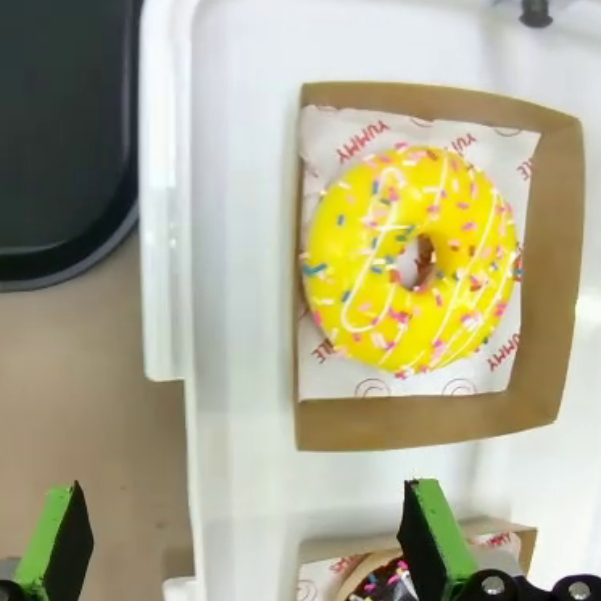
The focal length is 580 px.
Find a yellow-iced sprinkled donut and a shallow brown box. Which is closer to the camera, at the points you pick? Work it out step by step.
Yellow-iced sprinkled donut: at (408, 194), depth ≈ 21.0 cm
Shallow brown box: at (390, 421), depth ≈ 25.0 cm
Comparison: 21.0 < 25.0
Answer: yellow-iced sprinkled donut
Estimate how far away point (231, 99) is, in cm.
22.3
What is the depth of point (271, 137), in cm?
23.2
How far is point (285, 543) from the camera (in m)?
0.273
